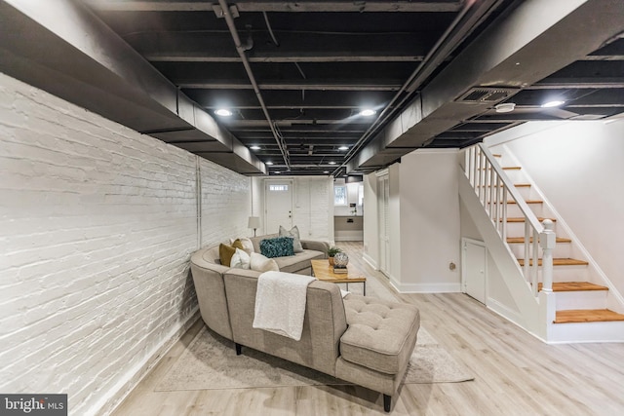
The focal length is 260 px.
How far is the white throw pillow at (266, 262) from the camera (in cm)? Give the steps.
Edge pixels: (249, 260), (279, 268)
Actual span ≈ 27.9 cm
Apparent span = √((279 − 249)² + (268 − 260)²) = 31 px
Distance from the camera = focal length × actual span / apparent span = 260 × 27.9 / 31 = 234.0 cm
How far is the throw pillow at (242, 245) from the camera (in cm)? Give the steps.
Edge pixels: (230, 239), (254, 249)
Actual span ≈ 38.4 cm
Apparent span = √((254 − 230)² + (249 − 239)²) = 26 px
Distance from the camera = focal length × actual span / apparent span = 260 × 38.4 / 26 = 384.0 cm
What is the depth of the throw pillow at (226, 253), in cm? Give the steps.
Edge pixels: (227, 243), (227, 266)
Actual span ≈ 26.0 cm
Apparent span = 266 − 243 = 23 px
Distance from the camera = focal length × actual span / apparent span = 260 × 26.0 / 23 = 293.9 cm
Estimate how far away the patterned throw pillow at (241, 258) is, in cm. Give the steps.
Edge pixels: (237, 248), (237, 268)
Actual span ≈ 20.8 cm
Apparent span = 268 − 248 = 20 px
Distance from the camera = focal length × actual span / apparent span = 260 × 20.8 / 20 = 270.4 cm
